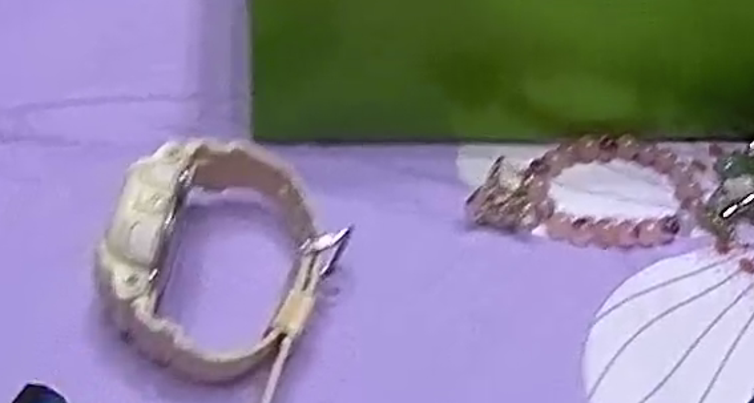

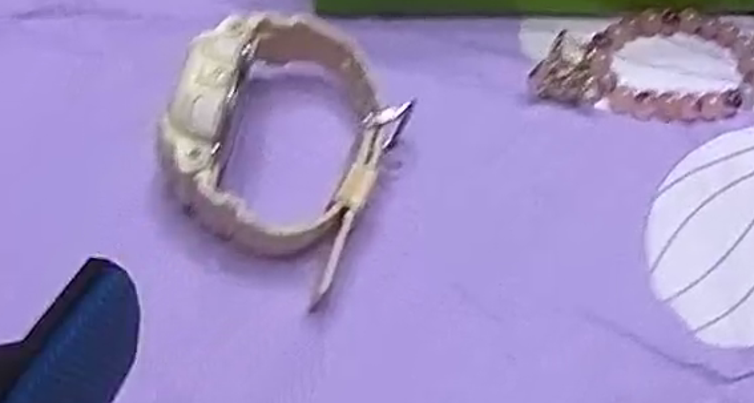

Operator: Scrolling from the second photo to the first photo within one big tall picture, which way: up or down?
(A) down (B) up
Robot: B
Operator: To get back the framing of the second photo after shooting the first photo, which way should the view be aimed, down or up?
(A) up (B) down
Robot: B
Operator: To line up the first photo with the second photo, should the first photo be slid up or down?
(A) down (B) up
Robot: B
